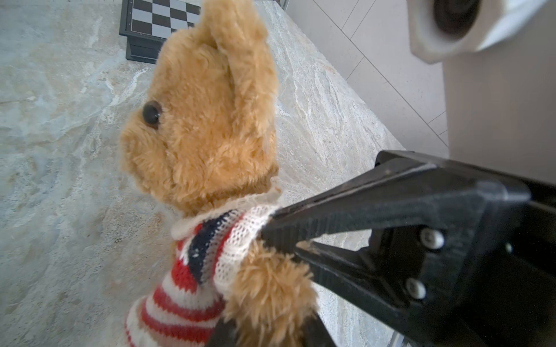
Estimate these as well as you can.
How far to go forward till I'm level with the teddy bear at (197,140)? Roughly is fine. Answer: About 5 centimeters.
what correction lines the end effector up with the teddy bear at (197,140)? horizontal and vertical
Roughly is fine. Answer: 4 centimeters to the left, then 6 centimeters up.
